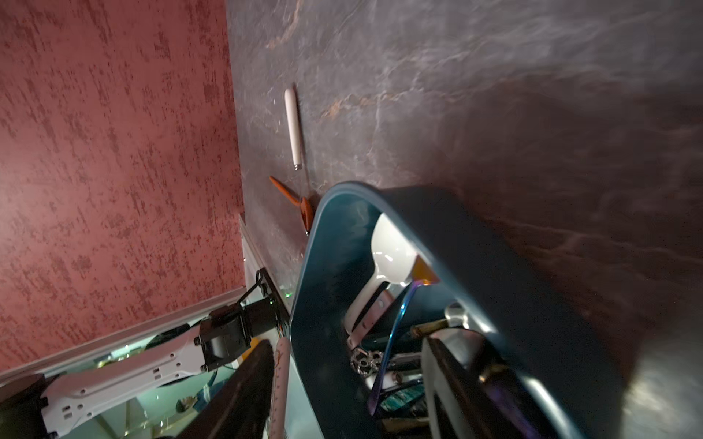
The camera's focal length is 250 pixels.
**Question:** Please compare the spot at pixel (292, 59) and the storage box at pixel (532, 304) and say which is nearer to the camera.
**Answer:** The storage box at pixel (532, 304) is nearer the lens.

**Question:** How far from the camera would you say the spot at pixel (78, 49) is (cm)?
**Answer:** Approximately 41.6 cm.

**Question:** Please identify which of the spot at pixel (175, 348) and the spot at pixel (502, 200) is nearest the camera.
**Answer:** It looks like the spot at pixel (502, 200) is nearer.

